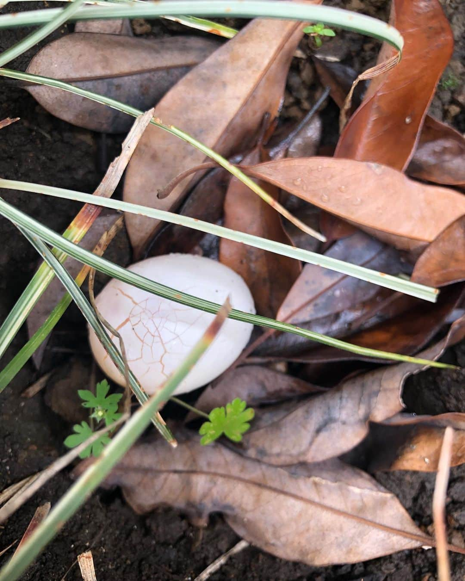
Say the depth of the green seedling at <97, 413>. (in mm) A rough figure will do. Spell it out. two hundred thirty-three millimetres
At what distance from the camera does the plant stem at <189, 406> appear? (in mm) A rough figure will do. Spell it out. two hundred thirty-eight millimetres
Is the separation between the small green leaf at <227, 422> and the camera under 580 millimetres? yes
